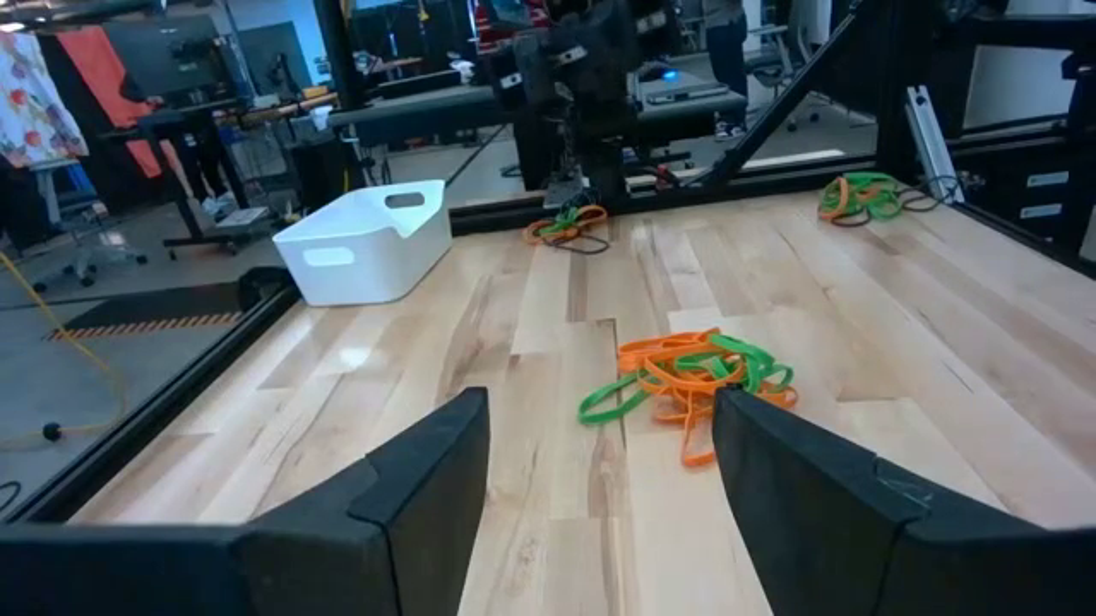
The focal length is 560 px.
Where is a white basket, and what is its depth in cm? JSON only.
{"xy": [363, 248], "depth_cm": 55.2}
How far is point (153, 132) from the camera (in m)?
3.725
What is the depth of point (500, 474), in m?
0.333
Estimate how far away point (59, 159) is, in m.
3.243
